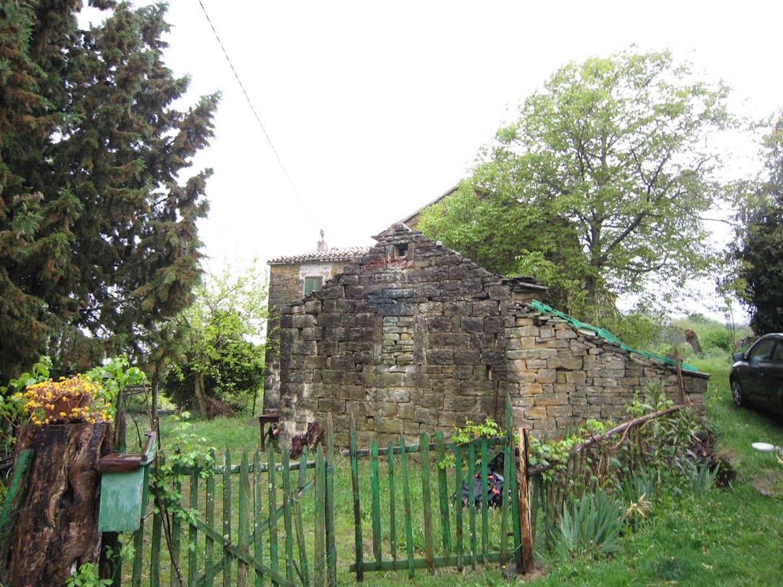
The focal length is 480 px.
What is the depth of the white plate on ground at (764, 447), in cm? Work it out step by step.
Edges: (751, 445), (777, 448)
Real size ≈ 36.7 cm
Size in pixels = √((777 − 751)² + (448 − 445)²) = 26 px
Depth = focal length × real size / size in pixels = 480 × 36.7 / 26 = 677.5 cm
